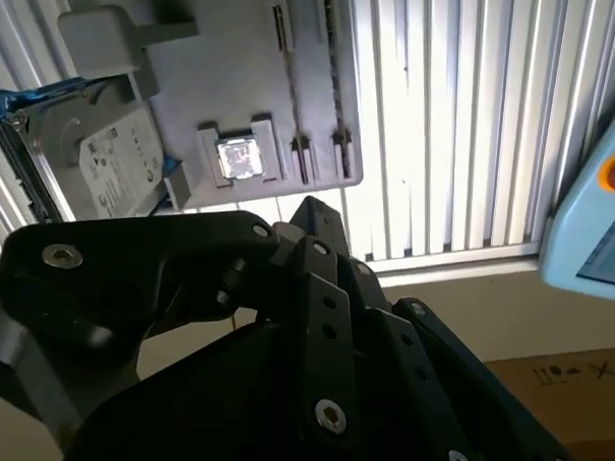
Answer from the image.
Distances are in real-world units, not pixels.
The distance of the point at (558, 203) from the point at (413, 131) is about 166 millimeters.
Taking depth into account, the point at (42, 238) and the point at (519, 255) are 446 millimeters apart.
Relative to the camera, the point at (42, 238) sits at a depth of 72 millimeters.
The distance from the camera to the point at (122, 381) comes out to 69 millimeters.
